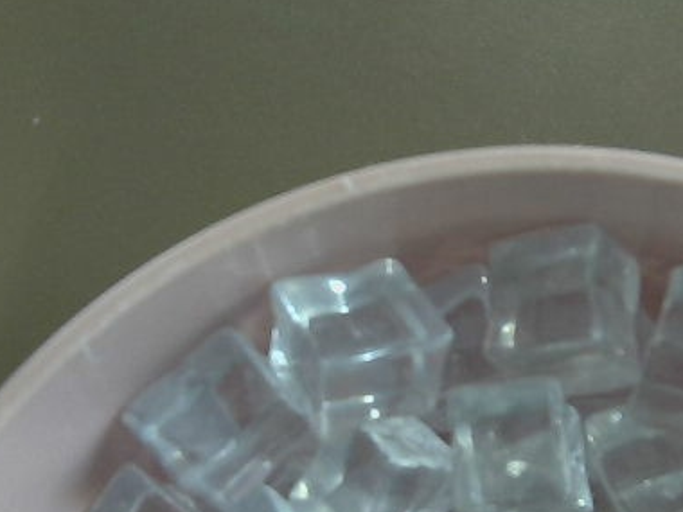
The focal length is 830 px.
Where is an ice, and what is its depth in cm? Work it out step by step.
Position in the image: (360, 340)
Edges: (272, 364), (450, 328)
Apparent size = sqrt((450 - 272)^2 + (364 - 328)^2) = 182 px
Physical size: about 3.1 cm
Distance = focal length * physical size / apparent size = 830 * 3.1 / 182 = 14.1 cm
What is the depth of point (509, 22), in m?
0.218
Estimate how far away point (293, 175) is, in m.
0.216
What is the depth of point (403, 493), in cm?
15.1
